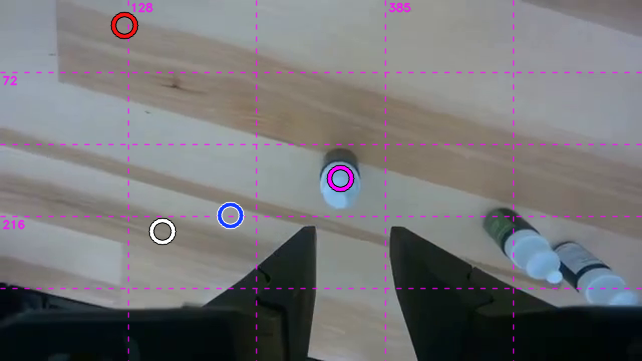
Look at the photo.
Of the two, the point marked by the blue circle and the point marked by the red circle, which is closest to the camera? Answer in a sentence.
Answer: That's the point marked by the red circle.
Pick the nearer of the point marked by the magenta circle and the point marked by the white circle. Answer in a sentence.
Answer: I'd say the point marked by the magenta circle.
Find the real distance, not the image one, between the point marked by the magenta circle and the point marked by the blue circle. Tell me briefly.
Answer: About 0.079 meters apart.
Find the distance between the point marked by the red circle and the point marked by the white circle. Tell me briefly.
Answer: About 0.113 meters apart.
